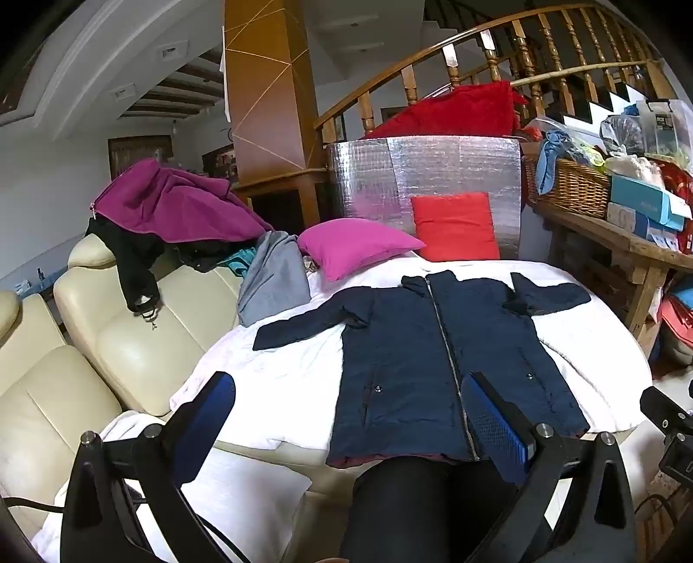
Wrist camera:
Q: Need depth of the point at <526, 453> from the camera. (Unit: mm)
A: 54 millimetres
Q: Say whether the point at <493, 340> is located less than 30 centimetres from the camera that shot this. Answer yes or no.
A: no
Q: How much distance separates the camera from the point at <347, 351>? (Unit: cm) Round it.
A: 60 centimetres
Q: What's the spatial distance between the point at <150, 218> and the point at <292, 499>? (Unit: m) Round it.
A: 0.89 metres
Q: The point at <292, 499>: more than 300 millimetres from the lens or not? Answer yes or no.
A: yes
